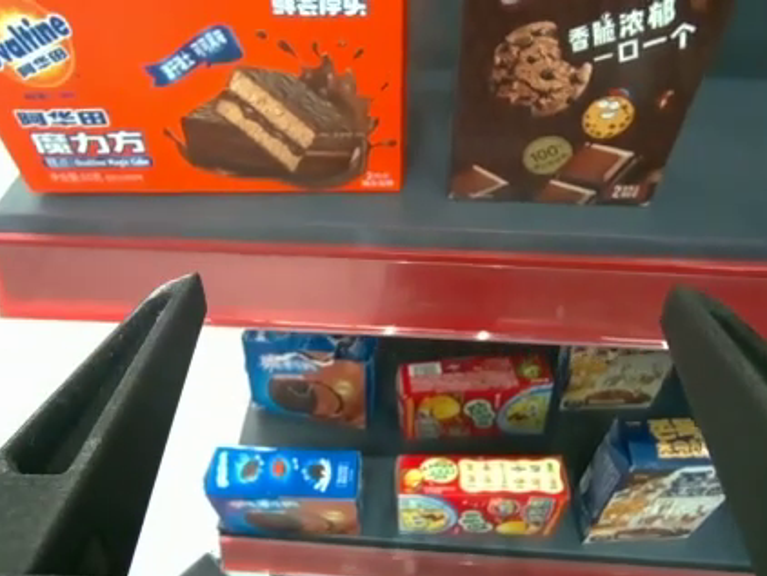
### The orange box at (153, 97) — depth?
22.8 cm

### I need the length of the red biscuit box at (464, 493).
14.5 cm

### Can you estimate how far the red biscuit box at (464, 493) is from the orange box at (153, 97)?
39.6 cm

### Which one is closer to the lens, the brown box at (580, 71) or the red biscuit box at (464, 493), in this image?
The brown box

